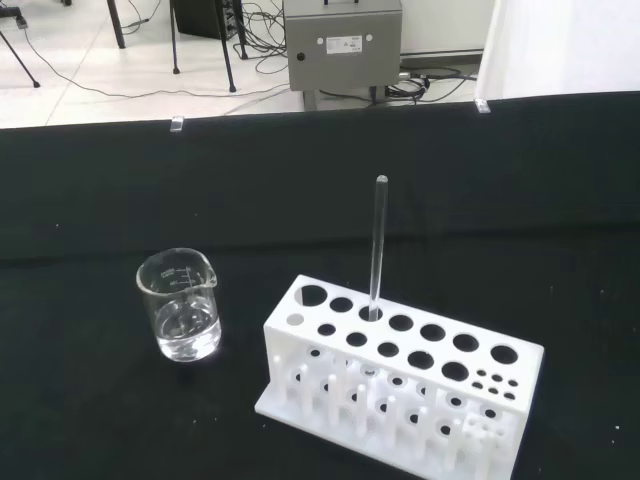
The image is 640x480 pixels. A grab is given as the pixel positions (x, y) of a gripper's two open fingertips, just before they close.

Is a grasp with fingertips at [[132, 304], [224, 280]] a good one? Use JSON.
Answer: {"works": true}

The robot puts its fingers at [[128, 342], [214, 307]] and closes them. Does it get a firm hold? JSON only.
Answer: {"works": false, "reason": "finger_hits_object"}

